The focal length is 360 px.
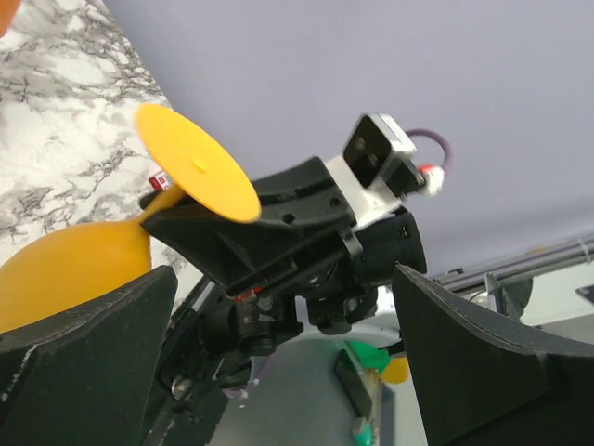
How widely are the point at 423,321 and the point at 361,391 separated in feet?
2.629

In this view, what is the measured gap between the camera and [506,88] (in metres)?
0.544

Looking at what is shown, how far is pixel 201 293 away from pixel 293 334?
0.176 metres

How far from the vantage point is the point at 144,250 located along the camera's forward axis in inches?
7.54

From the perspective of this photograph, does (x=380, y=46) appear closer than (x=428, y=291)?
No

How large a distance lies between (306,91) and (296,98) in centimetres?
2.1

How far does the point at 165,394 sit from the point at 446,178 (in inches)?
21.46

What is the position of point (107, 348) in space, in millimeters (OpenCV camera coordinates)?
(-51, 32, 95)

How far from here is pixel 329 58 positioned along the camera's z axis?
585mm

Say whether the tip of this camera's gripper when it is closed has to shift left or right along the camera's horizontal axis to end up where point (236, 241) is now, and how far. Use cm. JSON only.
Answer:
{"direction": "left", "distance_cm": 3.3}

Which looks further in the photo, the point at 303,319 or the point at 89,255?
the point at 303,319

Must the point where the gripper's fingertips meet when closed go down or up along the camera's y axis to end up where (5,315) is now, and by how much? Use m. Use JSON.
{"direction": "down", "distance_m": 0.020}

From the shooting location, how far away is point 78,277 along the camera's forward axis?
16.6 cm

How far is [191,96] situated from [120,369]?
0.650 meters

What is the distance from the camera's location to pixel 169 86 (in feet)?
2.123

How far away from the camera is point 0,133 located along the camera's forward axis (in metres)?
0.375

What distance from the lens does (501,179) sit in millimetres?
615

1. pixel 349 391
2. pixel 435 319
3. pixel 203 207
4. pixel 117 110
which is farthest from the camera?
pixel 349 391

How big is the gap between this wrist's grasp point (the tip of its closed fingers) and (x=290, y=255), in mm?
95

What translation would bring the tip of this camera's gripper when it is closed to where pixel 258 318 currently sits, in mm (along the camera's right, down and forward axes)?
(-42, 87, 276)

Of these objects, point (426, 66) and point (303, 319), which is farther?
point (426, 66)

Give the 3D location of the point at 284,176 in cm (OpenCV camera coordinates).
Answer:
(-1.0, -3.4, 24.5)

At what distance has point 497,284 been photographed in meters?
0.625

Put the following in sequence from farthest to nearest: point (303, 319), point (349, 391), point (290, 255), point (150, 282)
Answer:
point (349, 391) → point (303, 319) → point (290, 255) → point (150, 282)

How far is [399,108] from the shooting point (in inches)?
23.48

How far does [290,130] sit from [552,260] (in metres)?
0.510

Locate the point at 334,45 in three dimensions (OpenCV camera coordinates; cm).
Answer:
(5.5, -28.8, 57.2)
